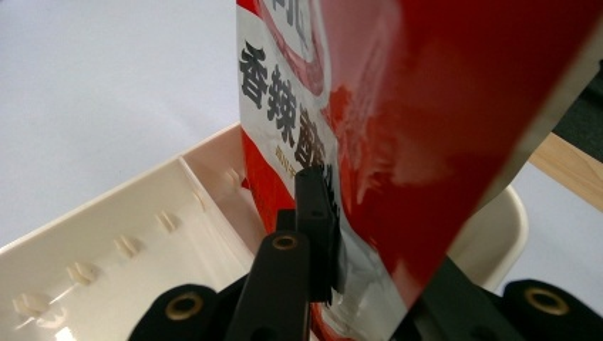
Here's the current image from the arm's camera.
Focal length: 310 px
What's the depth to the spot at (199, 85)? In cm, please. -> 27.1cm
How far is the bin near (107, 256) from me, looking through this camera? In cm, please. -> 17.5cm
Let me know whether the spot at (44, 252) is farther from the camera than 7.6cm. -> yes
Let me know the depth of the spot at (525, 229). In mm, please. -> 109mm
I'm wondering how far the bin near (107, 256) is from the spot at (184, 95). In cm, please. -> 14.4cm
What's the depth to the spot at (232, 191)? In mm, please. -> 210mm
